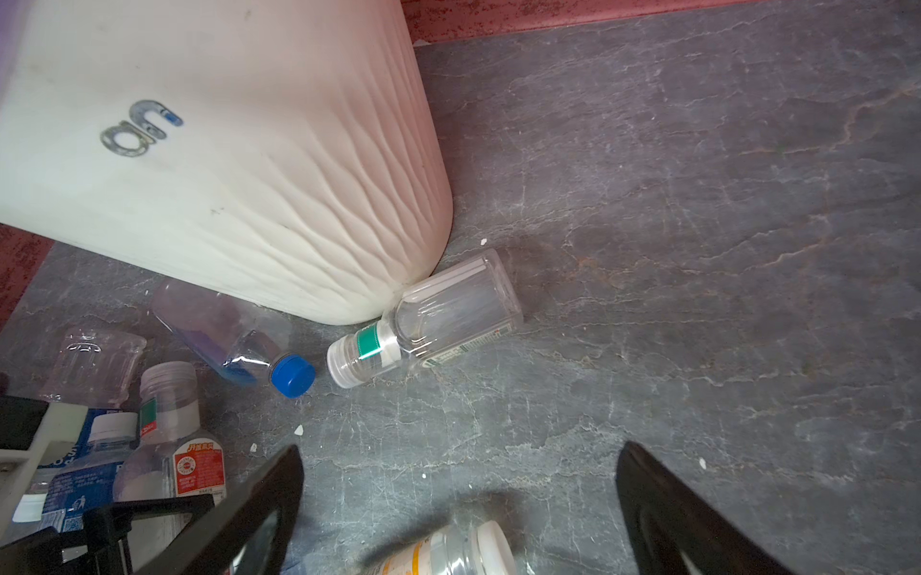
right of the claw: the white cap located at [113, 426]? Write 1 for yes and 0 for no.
0
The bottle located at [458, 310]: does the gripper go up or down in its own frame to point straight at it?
down
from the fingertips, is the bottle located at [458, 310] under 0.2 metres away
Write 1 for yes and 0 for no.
1
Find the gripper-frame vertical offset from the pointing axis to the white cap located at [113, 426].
0.163 metres down
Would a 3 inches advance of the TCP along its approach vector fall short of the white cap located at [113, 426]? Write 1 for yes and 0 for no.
1
